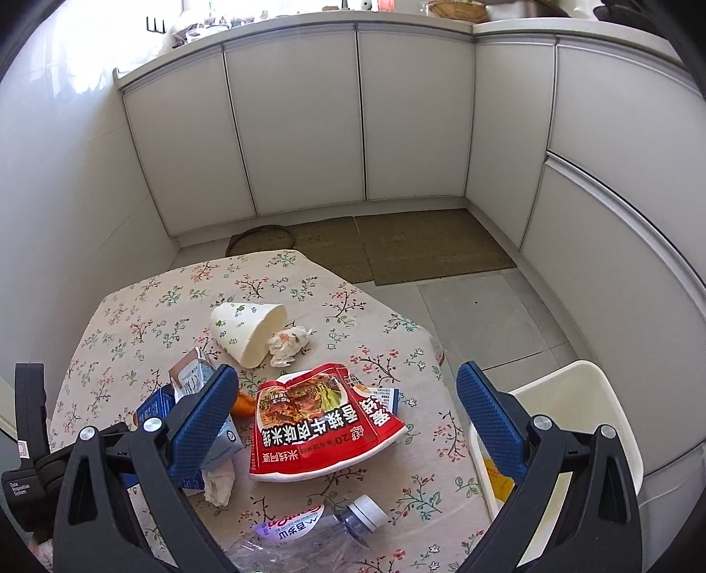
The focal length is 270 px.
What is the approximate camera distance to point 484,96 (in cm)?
62.7

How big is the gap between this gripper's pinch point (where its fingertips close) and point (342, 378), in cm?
10.1

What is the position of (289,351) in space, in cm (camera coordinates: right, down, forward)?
(-6.4, 6.6, 29.1)

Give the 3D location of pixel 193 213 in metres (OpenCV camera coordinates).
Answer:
(-0.571, -0.293, 0.869)

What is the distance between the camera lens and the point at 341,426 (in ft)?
0.616

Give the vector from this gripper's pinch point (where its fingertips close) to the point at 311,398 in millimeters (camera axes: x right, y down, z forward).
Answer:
(-30, 49, 76)

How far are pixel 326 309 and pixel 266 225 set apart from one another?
0.740 meters

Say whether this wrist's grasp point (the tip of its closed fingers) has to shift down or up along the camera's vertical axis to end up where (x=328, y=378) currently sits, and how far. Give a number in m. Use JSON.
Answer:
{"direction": "down", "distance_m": 0.034}

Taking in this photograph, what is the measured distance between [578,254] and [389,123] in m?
0.670

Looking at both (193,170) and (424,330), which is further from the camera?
(193,170)

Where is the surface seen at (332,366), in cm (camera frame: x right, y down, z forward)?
(-1.3, 6.3, 22.4)

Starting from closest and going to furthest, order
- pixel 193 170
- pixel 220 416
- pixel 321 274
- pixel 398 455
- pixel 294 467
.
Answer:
pixel 220 416, pixel 294 467, pixel 398 455, pixel 321 274, pixel 193 170

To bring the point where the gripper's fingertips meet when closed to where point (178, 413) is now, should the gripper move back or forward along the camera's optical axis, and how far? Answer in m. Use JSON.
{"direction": "back", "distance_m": 0.059}

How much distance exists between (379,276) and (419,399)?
0.546 metres

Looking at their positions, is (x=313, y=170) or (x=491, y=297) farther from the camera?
(x=313, y=170)

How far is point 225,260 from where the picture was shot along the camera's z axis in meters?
0.430

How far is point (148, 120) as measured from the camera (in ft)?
1.906

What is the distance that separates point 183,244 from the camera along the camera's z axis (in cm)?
97.7

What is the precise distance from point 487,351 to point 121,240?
3.522ft

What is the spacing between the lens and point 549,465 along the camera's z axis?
0.144 feet

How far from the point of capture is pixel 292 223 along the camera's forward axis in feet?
3.258

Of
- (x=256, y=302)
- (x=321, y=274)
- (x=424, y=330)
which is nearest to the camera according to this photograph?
(x=424, y=330)

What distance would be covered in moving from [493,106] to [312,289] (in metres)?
0.790

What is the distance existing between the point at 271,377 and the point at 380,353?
0.410 feet

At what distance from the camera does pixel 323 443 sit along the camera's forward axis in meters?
0.177

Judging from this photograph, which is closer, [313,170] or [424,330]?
[424,330]

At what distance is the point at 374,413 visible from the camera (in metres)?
0.212
